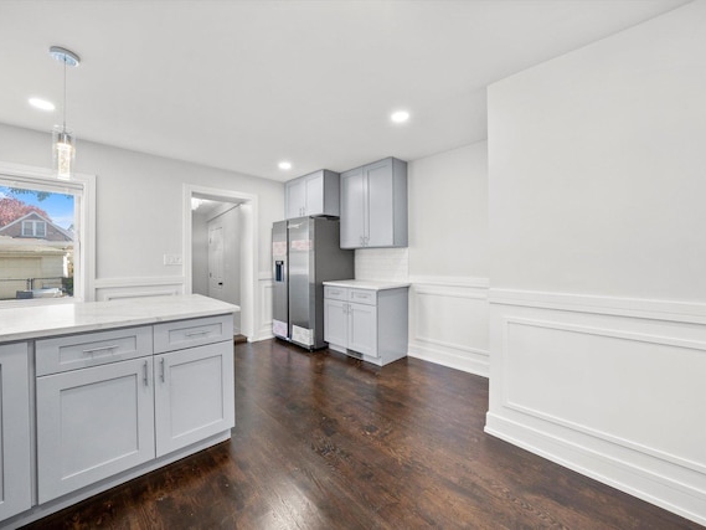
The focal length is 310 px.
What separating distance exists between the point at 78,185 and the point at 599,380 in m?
4.55

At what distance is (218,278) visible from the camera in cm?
558

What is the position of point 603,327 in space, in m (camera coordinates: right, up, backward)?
(1.39, -0.35, -1.76)

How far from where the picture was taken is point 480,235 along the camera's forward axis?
3.29 m

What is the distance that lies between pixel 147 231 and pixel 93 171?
2.43ft

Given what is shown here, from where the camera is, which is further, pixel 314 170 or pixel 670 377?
pixel 314 170

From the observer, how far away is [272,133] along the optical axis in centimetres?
293

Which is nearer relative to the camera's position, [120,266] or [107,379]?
[107,379]

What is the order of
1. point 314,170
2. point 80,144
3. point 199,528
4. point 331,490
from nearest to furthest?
point 199,528, point 331,490, point 80,144, point 314,170

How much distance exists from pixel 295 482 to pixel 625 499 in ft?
5.59

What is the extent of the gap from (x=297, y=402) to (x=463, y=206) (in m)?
2.61

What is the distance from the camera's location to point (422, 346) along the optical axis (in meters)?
3.78

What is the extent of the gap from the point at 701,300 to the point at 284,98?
8.85 feet

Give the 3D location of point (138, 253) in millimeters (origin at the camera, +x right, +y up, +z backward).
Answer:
(-2393, 122, -3329)

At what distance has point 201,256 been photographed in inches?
248

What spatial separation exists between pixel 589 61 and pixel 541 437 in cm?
224

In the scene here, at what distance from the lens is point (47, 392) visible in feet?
4.54

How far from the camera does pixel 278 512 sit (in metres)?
1.49

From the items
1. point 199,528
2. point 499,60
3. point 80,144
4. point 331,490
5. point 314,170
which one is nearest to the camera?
point 199,528

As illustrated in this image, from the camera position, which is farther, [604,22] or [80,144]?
[80,144]

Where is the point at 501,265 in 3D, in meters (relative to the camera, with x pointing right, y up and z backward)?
(1.02, 0.00, -2.15)

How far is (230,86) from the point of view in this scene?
212 cm

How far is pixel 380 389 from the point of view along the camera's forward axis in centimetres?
289
